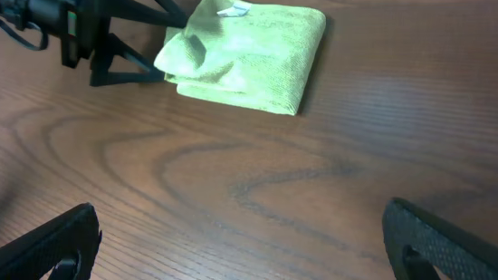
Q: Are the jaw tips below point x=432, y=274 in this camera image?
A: No.
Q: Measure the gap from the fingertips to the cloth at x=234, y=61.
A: It's 7.8 inches.
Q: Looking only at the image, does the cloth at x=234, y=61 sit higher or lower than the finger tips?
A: In the image, the cloth at x=234, y=61 appears higher than the finger tips.
